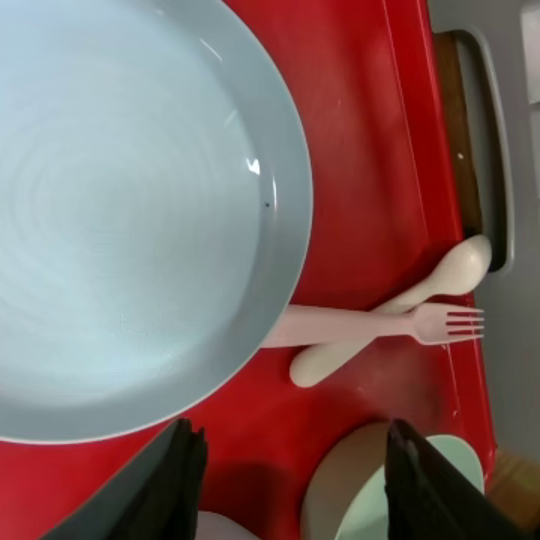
Work out where to send the fingers, relative to themselves, to reach the tray near (348, 47).

right by 1.1 inches, up by 2.6 inches, forward by 7.9 inches

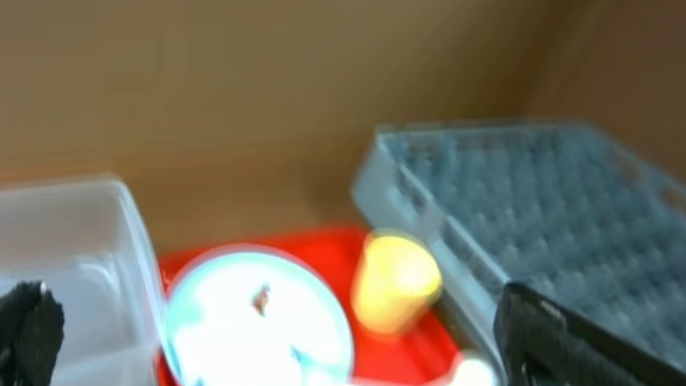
Work out where to send the fingers, relative to themselves, to reach the tray near (410, 361).

right by 5.3 inches, down by 13.0 inches, forward by 9.8 inches

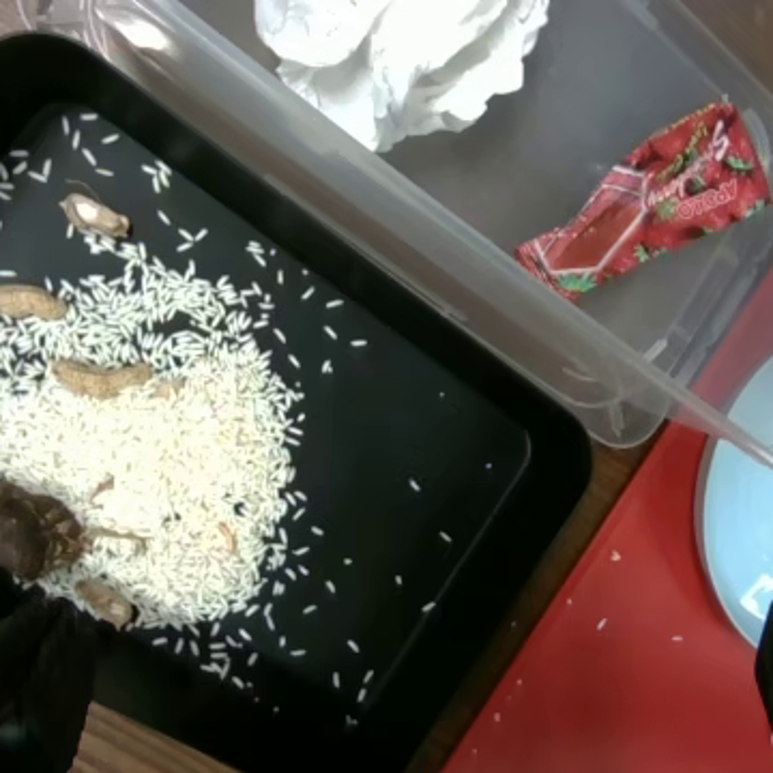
Work out where to send the fingers, relative to themselves, to reach the red wrapper.

right by 4.7 inches, up by 0.6 inches, forward by 10.1 inches

